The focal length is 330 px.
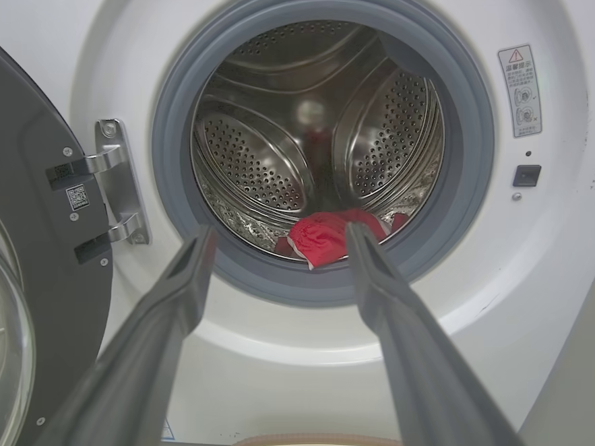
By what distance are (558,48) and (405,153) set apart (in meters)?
0.451

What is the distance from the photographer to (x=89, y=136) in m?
0.322

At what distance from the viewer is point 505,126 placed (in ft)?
1.026

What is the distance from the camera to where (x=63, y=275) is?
11.37 inches

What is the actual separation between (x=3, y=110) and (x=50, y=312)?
171mm

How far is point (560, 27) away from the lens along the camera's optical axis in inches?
10.30

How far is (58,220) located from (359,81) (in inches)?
22.43

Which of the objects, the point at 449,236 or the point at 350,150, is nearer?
the point at 449,236

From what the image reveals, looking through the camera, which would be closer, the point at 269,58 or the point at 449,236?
the point at 449,236

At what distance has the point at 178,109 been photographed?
1.031 feet

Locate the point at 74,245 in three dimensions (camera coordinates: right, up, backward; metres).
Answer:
(-0.202, -0.021, -0.294)

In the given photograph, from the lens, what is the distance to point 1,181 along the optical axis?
23.3 centimetres

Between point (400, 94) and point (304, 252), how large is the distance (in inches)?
16.16

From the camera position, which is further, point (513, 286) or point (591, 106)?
point (513, 286)

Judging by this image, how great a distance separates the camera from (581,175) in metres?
0.311

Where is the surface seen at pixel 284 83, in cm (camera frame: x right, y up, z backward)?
(-2.6, 27.6, -65.0)

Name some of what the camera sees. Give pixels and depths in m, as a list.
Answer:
- clothes (323, 236): 0.485 m

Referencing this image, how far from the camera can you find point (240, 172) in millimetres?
757
